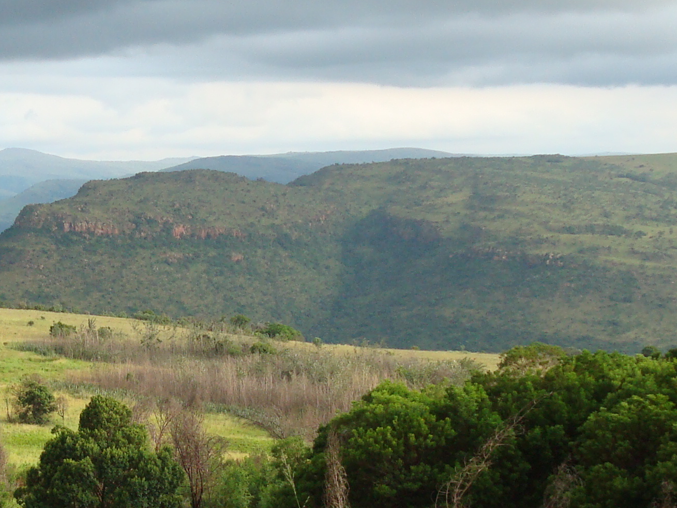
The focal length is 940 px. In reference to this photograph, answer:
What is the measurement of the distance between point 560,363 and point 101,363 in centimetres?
5195

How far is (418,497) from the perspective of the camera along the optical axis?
18.2 metres

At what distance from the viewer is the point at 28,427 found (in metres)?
44.0

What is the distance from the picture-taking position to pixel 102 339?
77308mm

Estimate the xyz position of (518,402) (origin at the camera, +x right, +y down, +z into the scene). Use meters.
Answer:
(3.29, 2.86, 18.60)

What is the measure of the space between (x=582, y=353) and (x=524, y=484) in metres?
3.43

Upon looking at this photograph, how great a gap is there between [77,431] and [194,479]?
3.44 m

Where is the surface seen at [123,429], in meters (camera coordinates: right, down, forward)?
(-5.28, 4.35, 22.50)

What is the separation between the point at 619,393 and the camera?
17933mm

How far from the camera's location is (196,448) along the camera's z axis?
2543 centimetres

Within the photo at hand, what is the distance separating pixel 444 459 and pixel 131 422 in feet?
30.2

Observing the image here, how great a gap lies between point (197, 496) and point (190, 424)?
7.31ft

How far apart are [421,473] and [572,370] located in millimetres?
3640

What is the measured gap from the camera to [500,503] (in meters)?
17.6

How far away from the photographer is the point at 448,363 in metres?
75.6

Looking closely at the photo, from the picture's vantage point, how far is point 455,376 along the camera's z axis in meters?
64.2

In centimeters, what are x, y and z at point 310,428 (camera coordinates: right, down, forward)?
(-164, 952, 5125)

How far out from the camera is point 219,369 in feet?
226
